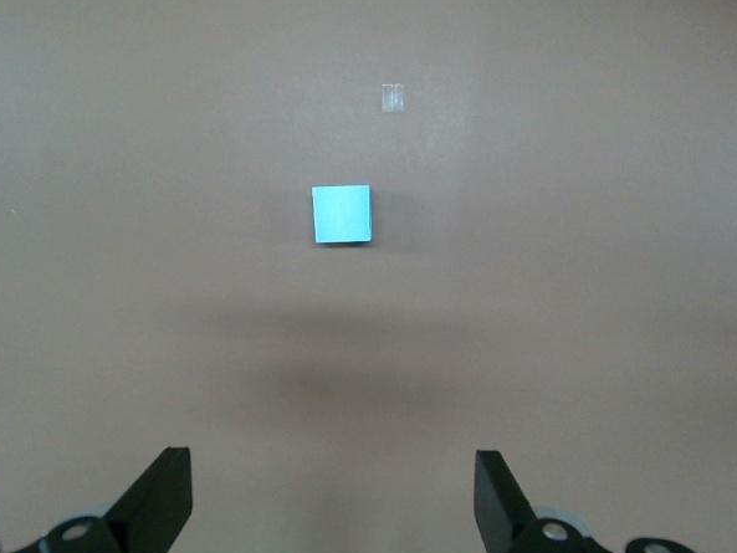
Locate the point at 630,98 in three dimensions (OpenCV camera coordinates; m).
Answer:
(0.303, -0.205, 0.553)

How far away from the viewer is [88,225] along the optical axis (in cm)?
58.6

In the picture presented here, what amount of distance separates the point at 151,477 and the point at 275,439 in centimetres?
53.3

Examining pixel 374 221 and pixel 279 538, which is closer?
pixel 374 221

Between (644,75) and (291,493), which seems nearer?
(644,75)

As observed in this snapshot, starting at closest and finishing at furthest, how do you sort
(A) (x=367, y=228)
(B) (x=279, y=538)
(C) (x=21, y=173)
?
(A) (x=367, y=228) → (C) (x=21, y=173) → (B) (x=279, y=538)

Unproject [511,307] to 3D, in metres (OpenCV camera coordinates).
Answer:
(0.177, 0.038, 0.597)

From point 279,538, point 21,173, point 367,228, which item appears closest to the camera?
point 367,228

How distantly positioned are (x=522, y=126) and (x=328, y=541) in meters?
0.595

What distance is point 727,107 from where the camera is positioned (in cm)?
55.4

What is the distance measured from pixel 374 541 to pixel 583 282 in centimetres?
44.3

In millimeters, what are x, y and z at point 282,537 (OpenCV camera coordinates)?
(-118, 359, 657)

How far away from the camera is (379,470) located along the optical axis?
0.637 metres

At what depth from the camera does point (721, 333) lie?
60.0cm

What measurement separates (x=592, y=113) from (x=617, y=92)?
36 millimetres

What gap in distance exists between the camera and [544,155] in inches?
22.27

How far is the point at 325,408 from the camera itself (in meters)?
0.623

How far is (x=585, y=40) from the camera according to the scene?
543 millimetres

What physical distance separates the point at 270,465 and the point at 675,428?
53.3 centimetres

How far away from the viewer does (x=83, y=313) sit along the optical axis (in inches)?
23.83

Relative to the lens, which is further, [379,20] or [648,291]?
[648,291]

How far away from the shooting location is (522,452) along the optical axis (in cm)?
63.0

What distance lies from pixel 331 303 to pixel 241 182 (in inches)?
7.18
